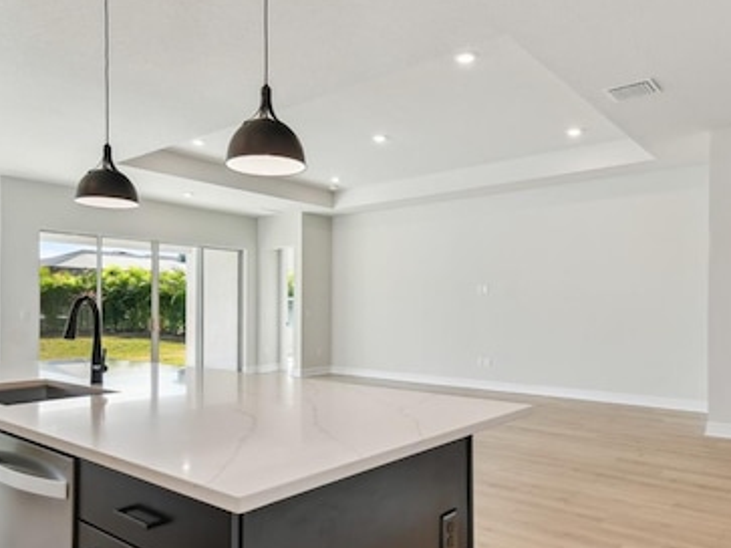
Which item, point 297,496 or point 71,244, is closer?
point 297,496

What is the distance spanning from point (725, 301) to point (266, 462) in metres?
5.29

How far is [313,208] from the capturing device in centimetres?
910

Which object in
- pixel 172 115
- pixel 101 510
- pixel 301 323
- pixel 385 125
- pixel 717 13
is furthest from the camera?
pixel 301 323

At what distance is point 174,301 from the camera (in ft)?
29.5

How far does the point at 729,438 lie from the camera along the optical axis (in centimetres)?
510

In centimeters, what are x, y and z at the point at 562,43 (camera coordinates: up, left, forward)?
(140, -120, 365)

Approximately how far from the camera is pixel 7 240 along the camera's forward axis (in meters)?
6.97

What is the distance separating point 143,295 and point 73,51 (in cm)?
535

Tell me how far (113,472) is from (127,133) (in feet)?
15.8

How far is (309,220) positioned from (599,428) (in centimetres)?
576

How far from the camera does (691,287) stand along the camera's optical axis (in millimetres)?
6602

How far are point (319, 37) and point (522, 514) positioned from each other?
307cm

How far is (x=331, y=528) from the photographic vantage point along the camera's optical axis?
1221 mm

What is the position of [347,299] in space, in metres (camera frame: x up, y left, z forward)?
(-0.46, 0.33, 9.96)

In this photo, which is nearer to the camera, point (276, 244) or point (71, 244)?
point (71, 244)

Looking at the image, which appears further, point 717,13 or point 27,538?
point 717,13

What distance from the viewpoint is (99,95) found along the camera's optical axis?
4479 millimetres

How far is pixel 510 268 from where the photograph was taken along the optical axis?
8.04 meters

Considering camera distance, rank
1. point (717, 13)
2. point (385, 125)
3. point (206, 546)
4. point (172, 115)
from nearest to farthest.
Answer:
point (206, 546) → point (717, 13) → point (172, 115) → point (385, 125)

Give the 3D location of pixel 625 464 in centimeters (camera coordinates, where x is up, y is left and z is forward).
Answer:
(-146, -198, 436)

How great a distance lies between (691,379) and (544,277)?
2.11 m

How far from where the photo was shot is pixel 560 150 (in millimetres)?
6837
